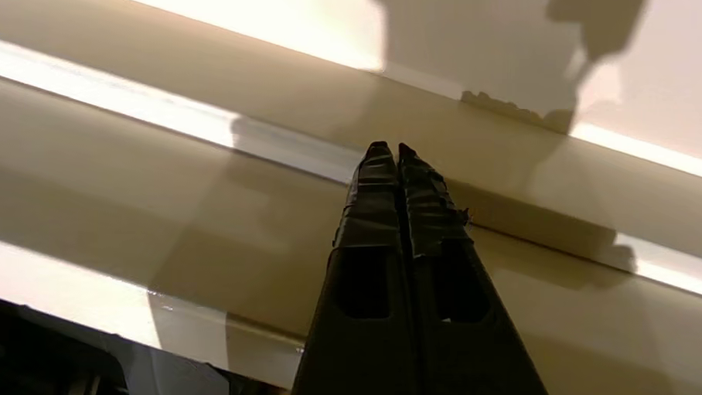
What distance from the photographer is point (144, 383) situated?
0.438 meters

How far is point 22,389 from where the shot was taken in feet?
1.531

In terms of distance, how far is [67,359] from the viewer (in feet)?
1.491

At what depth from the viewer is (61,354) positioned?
452mm
